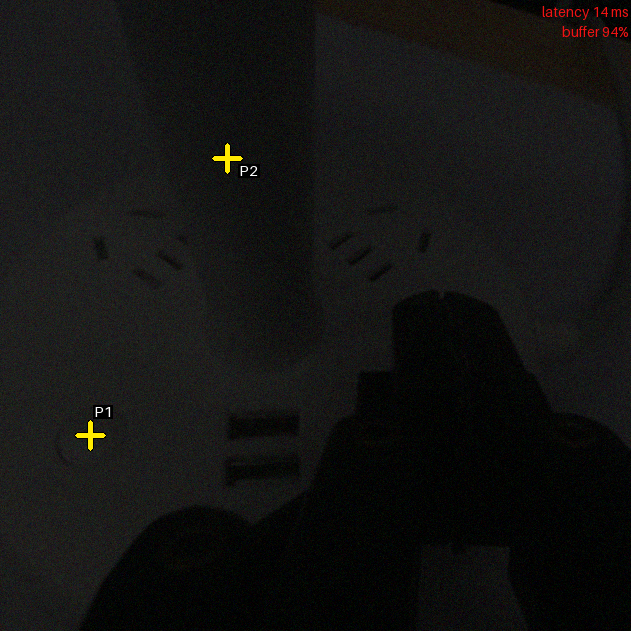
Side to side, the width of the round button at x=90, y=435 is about 0.012 m.
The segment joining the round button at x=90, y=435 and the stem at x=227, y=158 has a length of 0.060 m.
